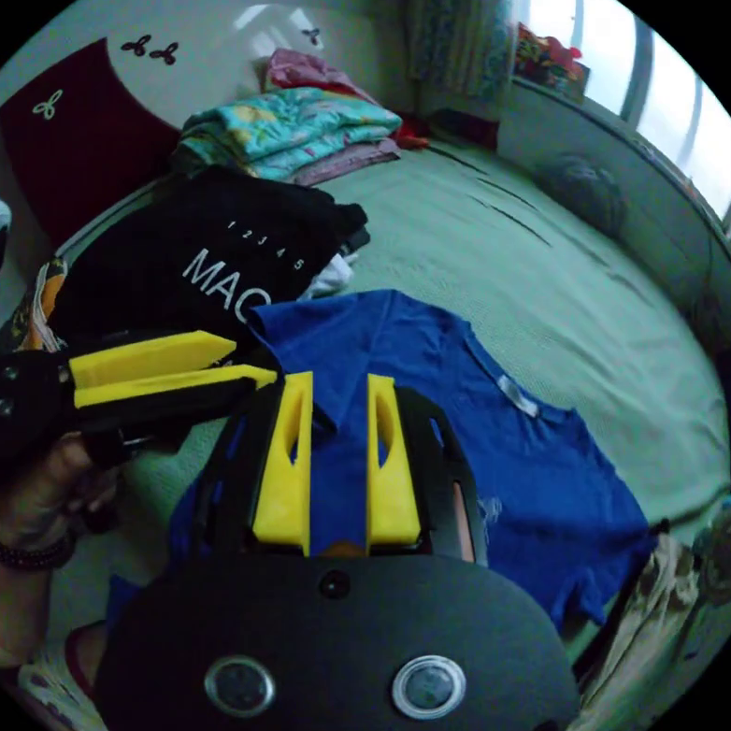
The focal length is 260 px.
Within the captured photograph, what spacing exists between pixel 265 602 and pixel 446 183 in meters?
0.967

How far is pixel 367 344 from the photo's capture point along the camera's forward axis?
332 millimetres

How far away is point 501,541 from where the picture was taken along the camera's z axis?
236mm

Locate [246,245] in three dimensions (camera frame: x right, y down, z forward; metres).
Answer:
(-0.147, -0.155, 0.291)

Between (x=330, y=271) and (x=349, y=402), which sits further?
(x=330, y=271)

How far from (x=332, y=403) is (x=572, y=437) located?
35.5 centimetres

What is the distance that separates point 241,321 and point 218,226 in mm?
145

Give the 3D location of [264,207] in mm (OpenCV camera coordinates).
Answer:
(-136, -223, 310)

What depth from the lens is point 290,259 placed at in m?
0.296

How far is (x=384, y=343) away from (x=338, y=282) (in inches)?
4.46

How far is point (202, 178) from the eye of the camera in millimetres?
312

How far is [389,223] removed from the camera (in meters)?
0.525

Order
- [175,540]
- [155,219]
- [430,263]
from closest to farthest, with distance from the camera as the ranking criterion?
[175,540] → [155,219] → [430,263]

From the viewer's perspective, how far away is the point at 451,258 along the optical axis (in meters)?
0.473

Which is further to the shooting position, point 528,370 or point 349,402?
point 528,370

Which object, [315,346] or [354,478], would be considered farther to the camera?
[315,346]

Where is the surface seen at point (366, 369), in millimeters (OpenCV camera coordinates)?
(2, 5, 325)

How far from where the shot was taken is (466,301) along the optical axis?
16.27 inches

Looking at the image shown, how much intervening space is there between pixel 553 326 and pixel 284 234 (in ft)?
1.553

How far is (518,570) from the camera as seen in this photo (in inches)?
8.64

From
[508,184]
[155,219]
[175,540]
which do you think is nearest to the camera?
[175,540]

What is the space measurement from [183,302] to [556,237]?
0.958m

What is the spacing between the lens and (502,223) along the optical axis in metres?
0.607
